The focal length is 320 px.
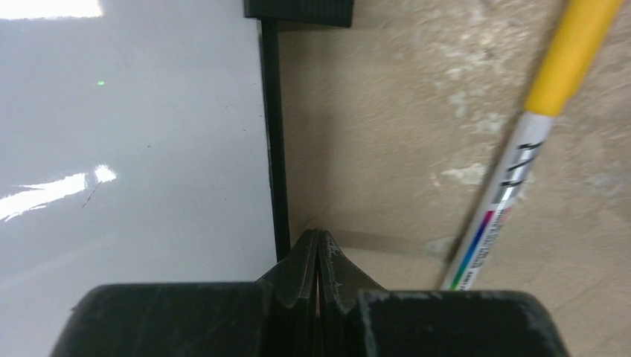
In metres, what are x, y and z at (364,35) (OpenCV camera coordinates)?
(0.016, -0.053, 0.116)

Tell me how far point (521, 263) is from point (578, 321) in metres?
0.041

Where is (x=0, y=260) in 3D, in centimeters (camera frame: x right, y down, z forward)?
(-14.5, 3.5, 14.4)

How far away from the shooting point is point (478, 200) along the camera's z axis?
13.2 cm

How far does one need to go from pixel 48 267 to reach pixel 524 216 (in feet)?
0.694

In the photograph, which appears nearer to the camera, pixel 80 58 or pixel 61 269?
pixel 80 58

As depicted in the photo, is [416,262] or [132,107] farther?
[416,262]

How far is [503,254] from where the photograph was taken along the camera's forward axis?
0.139 meters

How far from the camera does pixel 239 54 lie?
118 millimetres

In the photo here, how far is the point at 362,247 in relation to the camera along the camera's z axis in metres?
0.151

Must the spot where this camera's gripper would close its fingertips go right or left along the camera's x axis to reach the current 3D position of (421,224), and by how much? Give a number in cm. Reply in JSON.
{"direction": "right", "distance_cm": 4.5}

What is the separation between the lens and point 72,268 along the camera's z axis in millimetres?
149

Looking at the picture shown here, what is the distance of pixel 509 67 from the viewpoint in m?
0.111

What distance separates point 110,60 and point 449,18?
0.408 ft

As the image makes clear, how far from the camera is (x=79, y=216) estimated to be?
0.140 metres

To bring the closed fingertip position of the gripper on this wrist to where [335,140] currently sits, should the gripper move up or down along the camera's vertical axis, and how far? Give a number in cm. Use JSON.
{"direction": "up", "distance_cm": 4.3}

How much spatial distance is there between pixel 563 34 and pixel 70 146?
0.183 m

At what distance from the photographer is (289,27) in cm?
11.9

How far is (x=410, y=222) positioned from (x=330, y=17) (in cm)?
8.8

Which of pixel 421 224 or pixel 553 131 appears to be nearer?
pixel 553 131

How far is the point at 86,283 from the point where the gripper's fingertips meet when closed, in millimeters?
112

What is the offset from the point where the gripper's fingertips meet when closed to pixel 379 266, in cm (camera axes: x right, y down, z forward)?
(3.0, 1.4, 0.5)

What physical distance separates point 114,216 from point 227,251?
52 mm

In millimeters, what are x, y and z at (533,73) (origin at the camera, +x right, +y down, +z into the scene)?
(73, -38, 110)

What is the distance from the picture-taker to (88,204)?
139mm
